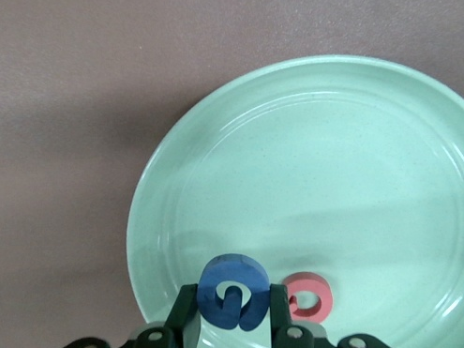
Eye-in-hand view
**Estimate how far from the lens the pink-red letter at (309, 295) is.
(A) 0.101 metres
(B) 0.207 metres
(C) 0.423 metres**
B

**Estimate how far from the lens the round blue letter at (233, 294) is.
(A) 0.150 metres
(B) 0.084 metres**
A

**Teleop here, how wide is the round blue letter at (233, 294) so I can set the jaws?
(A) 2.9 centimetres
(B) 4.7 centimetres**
A

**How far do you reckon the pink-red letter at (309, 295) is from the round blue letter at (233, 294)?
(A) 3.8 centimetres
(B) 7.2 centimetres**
B

